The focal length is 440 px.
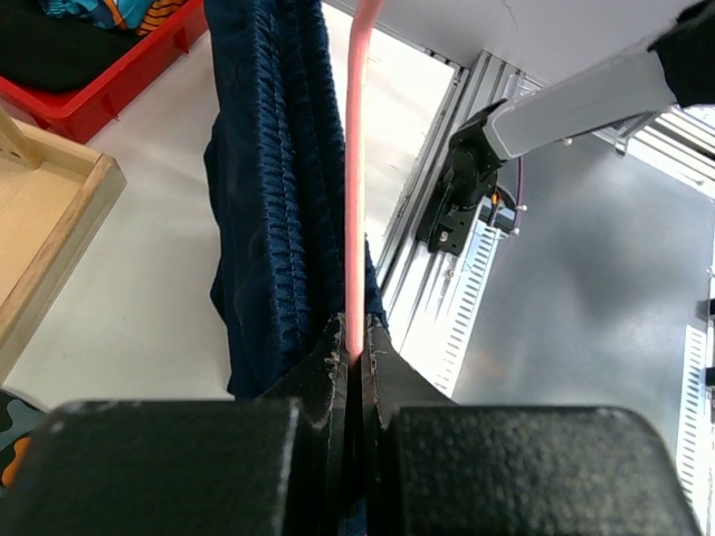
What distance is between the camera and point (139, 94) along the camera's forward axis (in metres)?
0.584

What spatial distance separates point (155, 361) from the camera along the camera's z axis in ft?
1.576

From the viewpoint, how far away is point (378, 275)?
0.580 meters

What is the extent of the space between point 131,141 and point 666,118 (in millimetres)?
932

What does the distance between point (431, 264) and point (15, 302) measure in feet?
1.573

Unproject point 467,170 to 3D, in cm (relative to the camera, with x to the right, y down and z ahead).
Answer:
(13.4, -12.3, 54.0)

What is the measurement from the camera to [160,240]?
0.528m

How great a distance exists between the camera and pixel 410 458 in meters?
0.033

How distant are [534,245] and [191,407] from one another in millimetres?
678

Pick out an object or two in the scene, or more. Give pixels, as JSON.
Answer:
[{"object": "navy fabric", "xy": [273, 190]}]

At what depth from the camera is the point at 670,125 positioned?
2.684ft

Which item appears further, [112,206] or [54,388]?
[112,206]

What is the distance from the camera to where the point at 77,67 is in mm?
549

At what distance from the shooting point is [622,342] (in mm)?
630

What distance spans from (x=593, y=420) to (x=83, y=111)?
0.615 meters

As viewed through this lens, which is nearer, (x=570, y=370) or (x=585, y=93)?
(x=585, y=93)

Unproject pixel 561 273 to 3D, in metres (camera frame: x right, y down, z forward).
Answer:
(0.302, 0.006, 0.646)

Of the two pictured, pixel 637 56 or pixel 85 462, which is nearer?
pixel 85 462
